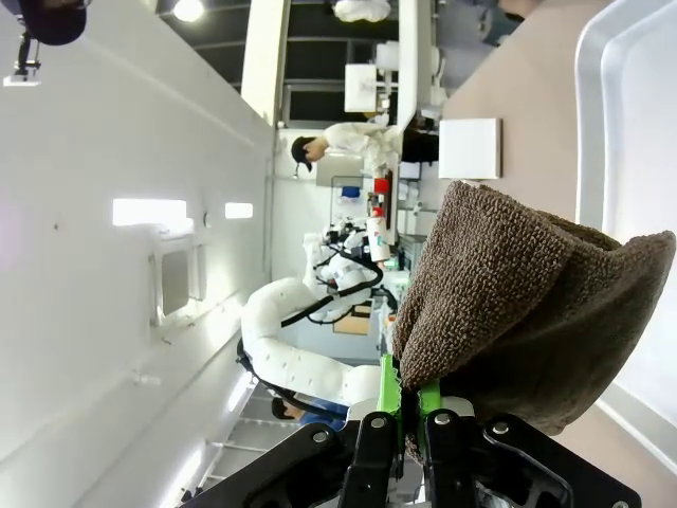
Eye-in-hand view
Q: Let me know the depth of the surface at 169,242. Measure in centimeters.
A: 282 cm
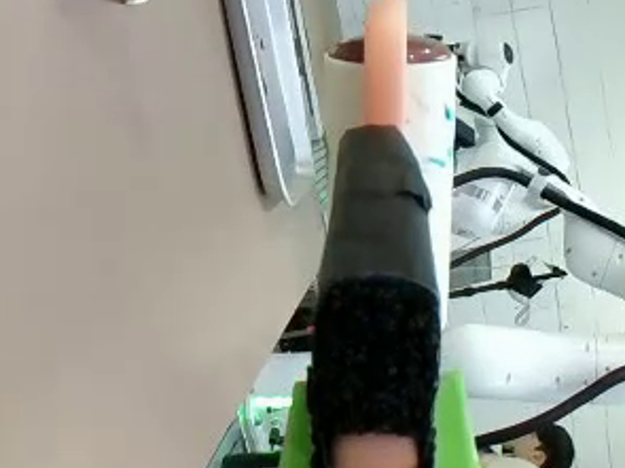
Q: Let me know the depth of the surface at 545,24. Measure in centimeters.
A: 417 cm
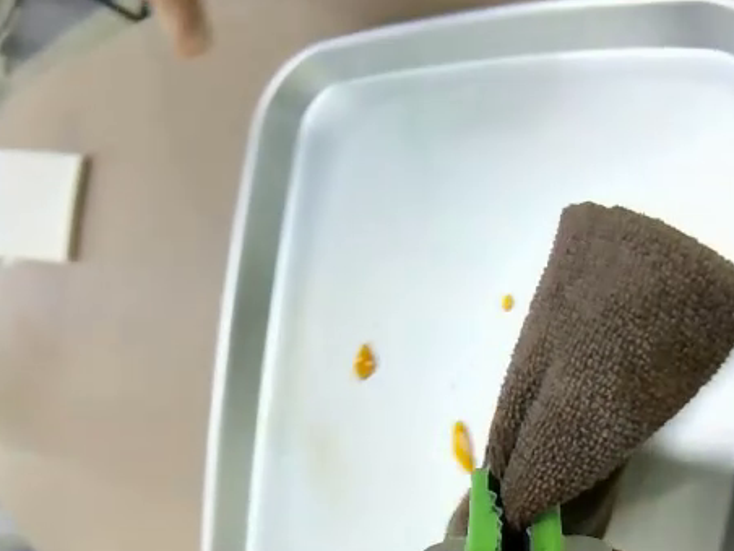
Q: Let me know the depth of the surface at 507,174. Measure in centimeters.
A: 27 cm
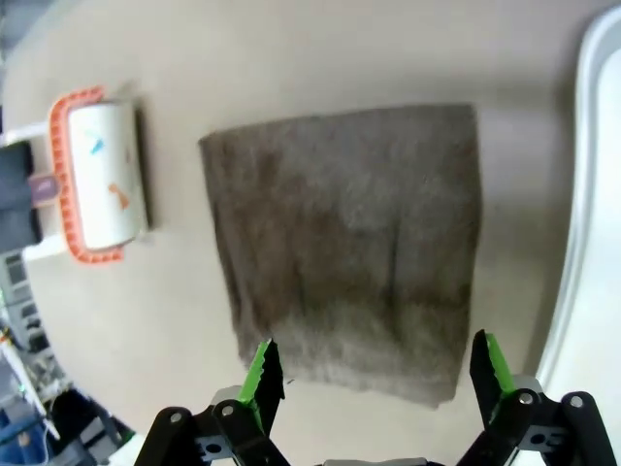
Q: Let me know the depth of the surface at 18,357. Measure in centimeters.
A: 139 cm
